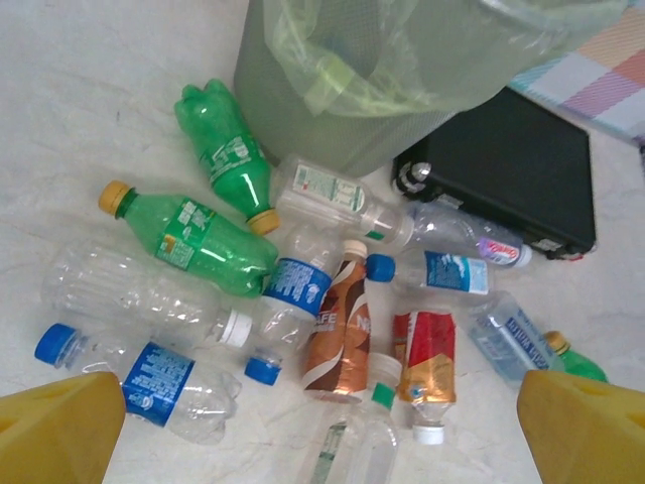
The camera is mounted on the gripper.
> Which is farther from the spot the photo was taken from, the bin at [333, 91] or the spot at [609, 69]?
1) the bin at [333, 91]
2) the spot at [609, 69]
2)
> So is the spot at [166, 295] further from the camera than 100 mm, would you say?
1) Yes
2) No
1)
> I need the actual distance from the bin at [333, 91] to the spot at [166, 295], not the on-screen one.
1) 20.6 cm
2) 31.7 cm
1)
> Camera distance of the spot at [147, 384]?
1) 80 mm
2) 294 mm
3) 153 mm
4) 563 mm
2)
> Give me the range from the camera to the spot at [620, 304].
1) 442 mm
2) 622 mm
2)
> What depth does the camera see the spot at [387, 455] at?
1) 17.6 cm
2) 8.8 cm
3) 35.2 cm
3)
